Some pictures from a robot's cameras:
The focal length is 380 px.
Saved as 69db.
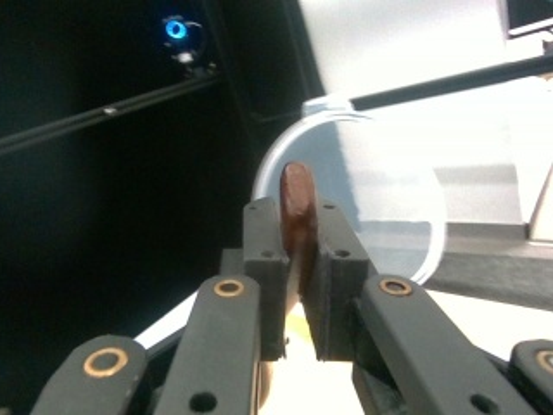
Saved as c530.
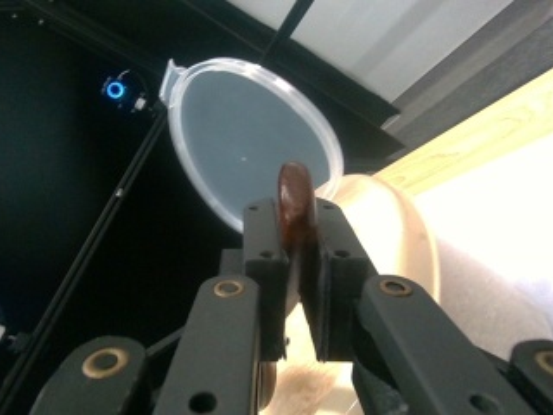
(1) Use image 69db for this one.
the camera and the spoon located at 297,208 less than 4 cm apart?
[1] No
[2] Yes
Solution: 1
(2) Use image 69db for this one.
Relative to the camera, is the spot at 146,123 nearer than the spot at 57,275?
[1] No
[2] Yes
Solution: 1
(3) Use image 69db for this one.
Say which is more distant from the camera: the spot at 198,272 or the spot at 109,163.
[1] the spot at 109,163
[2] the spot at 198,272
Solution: 2
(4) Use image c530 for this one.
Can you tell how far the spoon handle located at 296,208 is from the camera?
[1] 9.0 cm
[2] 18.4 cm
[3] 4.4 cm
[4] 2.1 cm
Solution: 1
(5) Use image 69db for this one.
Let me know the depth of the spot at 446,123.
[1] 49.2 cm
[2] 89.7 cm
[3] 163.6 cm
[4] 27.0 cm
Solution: 3
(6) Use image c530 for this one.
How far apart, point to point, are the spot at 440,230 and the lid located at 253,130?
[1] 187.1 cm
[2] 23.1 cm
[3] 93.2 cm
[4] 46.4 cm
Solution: 2
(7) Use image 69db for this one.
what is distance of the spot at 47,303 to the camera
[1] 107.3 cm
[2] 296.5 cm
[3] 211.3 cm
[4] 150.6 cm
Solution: 1
